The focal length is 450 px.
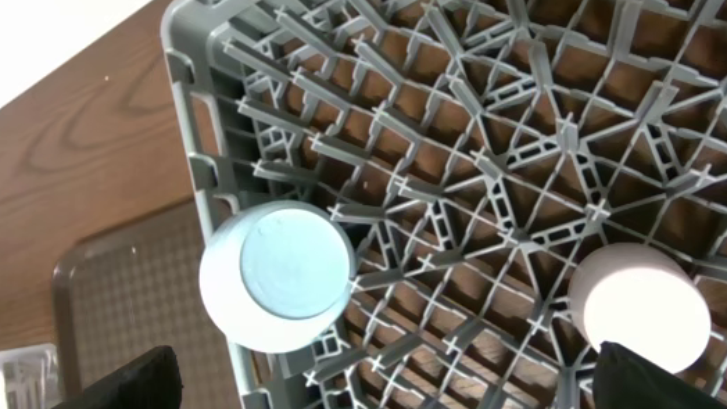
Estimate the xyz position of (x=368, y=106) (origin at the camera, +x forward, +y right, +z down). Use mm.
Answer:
(405, 5, -88)

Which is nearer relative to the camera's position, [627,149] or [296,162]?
[627,149]

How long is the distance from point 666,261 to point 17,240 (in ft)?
2.442

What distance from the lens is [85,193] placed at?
1.887ft

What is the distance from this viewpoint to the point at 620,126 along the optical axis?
30.7 centimetres

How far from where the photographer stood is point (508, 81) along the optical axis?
350 mm

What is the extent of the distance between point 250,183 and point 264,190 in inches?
0.71

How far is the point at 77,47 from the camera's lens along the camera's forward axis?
0.594 meters

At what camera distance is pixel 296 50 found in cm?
43.3

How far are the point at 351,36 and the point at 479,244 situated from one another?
0.729 ft

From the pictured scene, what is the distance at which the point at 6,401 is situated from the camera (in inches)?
19.86

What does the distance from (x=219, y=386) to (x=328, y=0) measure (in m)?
0.390

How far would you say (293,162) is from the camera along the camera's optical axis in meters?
0.425

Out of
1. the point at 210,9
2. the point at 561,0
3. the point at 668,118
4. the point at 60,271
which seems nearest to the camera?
the point at 668,118

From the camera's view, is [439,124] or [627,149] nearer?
[627,149]

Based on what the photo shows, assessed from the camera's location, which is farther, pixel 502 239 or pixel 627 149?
pixel 502 239

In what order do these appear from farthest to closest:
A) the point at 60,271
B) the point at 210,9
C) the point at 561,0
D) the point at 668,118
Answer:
the point at 60,271
the point at 210,9
the point at 561,0
the point at 668,118

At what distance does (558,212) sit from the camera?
0.327m

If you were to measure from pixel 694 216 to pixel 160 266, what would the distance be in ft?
1.644

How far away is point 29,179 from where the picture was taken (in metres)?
0.626

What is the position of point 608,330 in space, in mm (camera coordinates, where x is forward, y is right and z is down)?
(224, 128, 66)

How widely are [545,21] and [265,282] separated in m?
0.287

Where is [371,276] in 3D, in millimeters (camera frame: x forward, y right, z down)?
(337, 6, 54)
